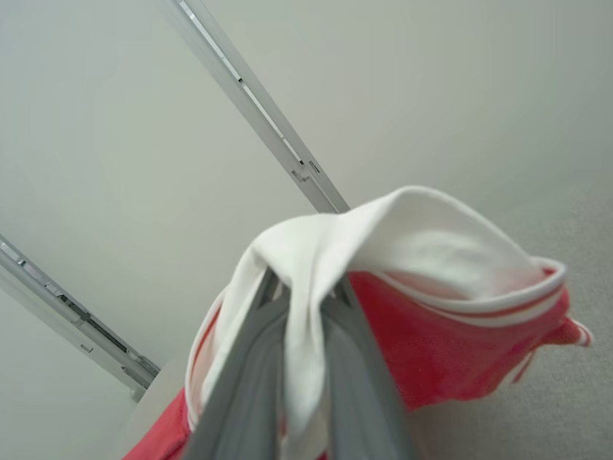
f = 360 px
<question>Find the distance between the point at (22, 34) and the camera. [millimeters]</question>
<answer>785 mm.</answer>
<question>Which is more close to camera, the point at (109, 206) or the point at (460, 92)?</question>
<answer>The point at (460, 92).</answer>
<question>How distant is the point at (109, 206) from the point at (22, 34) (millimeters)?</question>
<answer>467 mm.</answer>
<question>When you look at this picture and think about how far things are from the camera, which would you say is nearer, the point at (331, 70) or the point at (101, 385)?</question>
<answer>The point at (331, 70).</answer>
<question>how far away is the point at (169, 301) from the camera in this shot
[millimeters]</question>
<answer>1197 mm.</answer>
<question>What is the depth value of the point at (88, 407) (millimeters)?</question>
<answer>1063 mm.</answer>
